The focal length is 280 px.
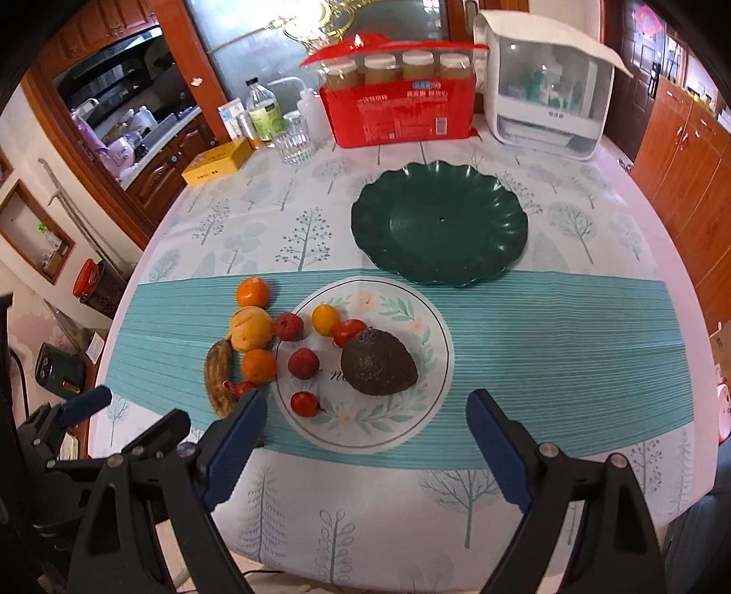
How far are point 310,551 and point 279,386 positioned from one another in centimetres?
18.8

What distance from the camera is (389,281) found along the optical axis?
1.095 ft

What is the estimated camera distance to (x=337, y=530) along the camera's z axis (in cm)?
21.3

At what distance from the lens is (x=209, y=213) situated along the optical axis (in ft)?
1.60

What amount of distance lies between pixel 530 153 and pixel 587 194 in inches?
5.80

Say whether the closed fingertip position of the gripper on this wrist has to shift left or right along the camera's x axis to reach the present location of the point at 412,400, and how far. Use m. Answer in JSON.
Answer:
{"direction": "right", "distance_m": 0.044}

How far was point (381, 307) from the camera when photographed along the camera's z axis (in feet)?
1.05

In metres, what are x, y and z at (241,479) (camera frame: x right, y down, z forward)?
(-0.139, 0.183, 0.248)

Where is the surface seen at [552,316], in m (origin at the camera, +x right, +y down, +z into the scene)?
(0.217, 0.003, 0.274)

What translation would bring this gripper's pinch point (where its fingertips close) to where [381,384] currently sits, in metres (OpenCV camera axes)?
(0.012, 0.025, 0.112)

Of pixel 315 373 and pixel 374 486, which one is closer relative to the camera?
pixel 374 486

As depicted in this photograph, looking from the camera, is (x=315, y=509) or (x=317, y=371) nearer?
(x=315, y=509)

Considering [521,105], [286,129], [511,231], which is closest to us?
[511,231]

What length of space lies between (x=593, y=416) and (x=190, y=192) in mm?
901

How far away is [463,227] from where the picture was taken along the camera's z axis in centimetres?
34.3

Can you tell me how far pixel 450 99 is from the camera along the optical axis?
376 mm

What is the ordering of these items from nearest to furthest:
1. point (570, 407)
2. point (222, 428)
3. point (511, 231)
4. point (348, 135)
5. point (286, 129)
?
point (222, 428) < point (570, 407) < point (511, 231) < point (348, 135) < point (286, 129)

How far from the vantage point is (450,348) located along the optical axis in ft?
0.93

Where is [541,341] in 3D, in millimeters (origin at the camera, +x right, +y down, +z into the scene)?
(194, 30, 265)

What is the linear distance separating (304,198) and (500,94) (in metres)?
0.41

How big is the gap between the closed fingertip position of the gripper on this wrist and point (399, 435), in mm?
149

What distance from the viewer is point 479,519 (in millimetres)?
196

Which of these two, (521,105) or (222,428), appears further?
(521,105)

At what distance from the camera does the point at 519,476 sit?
0.220 feet

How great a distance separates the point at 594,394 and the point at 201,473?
13.56 inches

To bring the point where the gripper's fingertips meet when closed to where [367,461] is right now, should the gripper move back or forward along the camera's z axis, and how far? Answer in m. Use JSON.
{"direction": "forward", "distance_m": 0.115}

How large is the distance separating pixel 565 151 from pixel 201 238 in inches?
30.04
